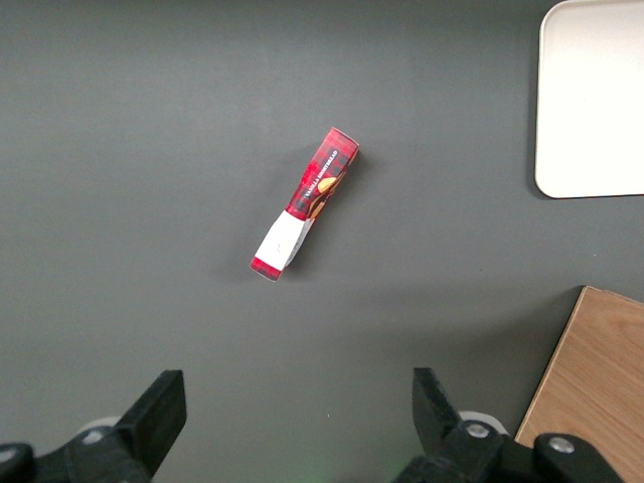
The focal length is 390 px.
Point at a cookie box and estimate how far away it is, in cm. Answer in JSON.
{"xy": [308, 200], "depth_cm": 49.4}
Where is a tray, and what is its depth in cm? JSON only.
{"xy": [593, 102], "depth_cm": 54.9}
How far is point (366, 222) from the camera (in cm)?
59.4
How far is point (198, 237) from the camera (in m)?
0.611
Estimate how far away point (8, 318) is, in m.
0.648
